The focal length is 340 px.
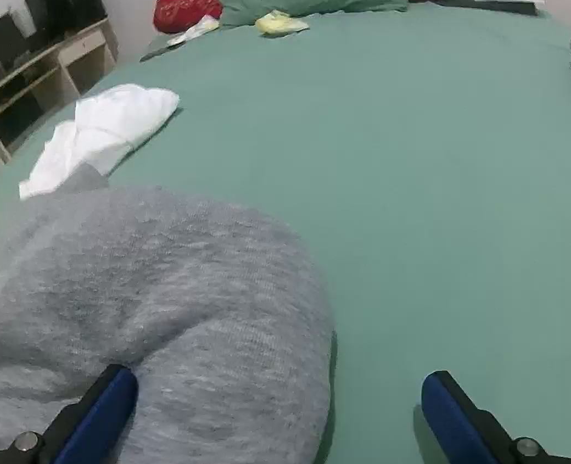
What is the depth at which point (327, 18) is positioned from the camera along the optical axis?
2.437ft

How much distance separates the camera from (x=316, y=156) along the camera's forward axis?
0.880 ft

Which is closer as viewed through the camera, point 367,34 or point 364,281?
point 364,281

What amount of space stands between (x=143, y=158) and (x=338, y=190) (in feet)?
0.780

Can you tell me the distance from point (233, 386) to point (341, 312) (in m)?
0.084

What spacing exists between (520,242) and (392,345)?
4.12 inches

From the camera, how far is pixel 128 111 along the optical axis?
38.3 cm

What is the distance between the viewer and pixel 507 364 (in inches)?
4.72

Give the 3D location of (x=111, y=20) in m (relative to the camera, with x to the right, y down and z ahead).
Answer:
(-0.959, -1.246, 1.458)

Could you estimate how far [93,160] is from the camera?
0.349m

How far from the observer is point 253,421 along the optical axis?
0.279 feet

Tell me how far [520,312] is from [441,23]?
718 millimetres

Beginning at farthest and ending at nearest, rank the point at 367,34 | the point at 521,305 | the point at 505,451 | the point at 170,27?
1. the point at 170,27
2. the point at 367,34
3. the point at 521,305
4. the point at 505,451

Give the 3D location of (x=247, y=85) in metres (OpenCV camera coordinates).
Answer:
(-0.052, -0.210, 0.449)

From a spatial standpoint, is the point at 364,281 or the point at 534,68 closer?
the point at 364,281

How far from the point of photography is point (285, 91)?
39.6 centimetres

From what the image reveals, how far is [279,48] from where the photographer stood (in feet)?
1.935

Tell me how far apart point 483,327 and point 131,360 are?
153 mm

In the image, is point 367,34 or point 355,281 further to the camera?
point 367,34

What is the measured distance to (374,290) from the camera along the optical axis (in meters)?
0.167

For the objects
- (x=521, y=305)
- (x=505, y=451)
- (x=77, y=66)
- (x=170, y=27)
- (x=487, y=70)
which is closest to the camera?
(x=505, y=451)

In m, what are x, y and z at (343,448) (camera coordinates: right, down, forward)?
(0.024, 0.086, 0.115)

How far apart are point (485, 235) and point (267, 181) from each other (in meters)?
0.160
